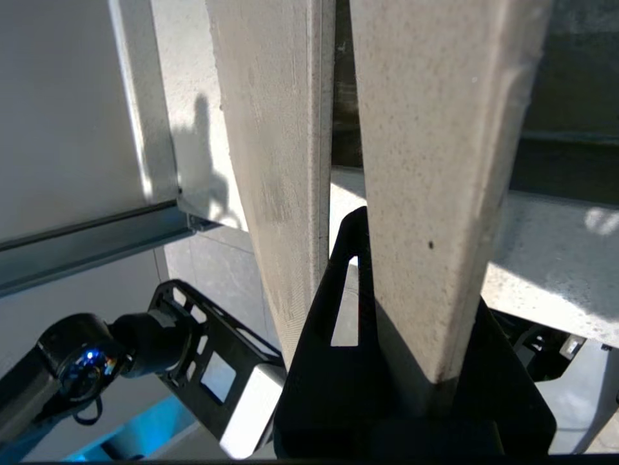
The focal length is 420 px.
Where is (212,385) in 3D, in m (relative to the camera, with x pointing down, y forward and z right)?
(0.220, 0.609, -0.138)

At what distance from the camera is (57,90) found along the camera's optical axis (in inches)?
20.76

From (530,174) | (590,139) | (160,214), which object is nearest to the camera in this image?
(530,174)

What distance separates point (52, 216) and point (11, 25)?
220 mm

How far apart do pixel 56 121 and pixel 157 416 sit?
3.518 m

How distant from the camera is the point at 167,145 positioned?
0.609 meters

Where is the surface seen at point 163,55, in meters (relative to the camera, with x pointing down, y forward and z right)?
(-0.233, 0.563, -0.190)

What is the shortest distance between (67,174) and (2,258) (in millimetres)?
127

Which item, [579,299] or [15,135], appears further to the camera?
[15,135]

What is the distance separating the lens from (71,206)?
57.2 centimetres

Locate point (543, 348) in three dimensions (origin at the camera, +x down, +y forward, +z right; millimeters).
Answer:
(286, 973, 578)

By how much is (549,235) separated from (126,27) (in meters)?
0.542

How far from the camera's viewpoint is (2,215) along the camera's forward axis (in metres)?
0.528

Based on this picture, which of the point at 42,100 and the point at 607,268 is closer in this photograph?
the point at 607,268

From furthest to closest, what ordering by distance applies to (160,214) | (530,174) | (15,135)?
(160,214) → (15,135) → (530,174)

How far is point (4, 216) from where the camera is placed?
0.530m

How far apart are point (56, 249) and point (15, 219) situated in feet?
0.199

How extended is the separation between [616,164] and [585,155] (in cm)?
3.8

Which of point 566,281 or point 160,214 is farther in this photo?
point 160,214

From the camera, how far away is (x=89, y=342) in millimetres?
499

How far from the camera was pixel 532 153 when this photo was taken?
1.305 feet

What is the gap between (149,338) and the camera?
572mm

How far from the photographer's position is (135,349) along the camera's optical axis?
0.561 meters
